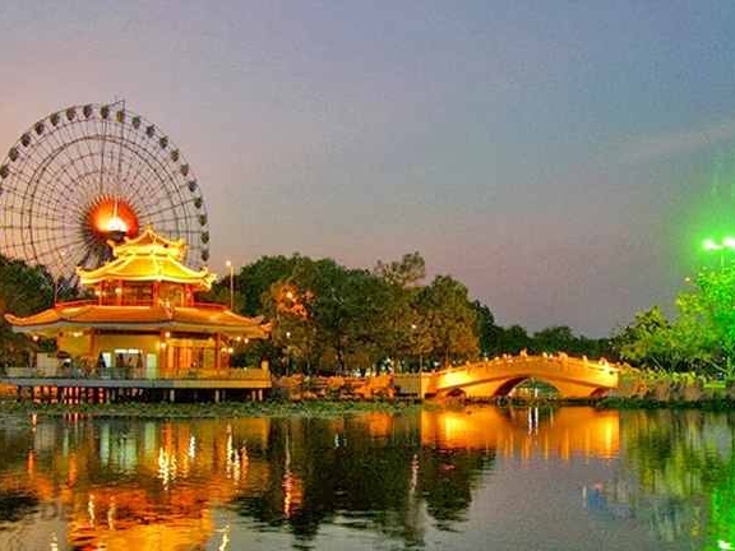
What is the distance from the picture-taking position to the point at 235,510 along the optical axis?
18132 mm

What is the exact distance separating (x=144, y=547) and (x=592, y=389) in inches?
2207

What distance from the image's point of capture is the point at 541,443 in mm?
33483

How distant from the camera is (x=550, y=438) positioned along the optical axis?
118 feet

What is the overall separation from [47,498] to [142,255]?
145ft

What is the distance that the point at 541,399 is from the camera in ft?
221

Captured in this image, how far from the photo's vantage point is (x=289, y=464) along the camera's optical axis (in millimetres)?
25787

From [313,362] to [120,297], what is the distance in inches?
804

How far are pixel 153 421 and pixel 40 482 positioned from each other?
20.7m

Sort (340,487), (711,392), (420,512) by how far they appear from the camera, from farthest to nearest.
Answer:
(711,392) > (340,487) > (420,512)

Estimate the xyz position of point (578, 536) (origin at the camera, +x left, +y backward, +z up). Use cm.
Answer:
(-364, -1612, -450)

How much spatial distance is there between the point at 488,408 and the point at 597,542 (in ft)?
147

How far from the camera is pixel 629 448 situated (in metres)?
31.1

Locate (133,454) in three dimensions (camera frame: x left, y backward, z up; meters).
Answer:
(6.94, -27.75, -5.31)

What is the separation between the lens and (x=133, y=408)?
49252 mm

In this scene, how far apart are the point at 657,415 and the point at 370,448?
2531cm

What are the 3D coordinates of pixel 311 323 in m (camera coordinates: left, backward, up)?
(4.38, -73.89, -3.78)

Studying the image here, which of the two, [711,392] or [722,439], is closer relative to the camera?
[722,439]

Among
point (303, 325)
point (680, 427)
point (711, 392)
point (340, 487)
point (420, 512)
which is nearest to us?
point (420, 512)

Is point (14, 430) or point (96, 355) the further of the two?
point (96, 355)

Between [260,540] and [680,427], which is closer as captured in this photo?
[260,540]

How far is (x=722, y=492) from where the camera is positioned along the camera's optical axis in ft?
67.7

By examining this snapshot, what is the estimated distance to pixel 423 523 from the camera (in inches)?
677
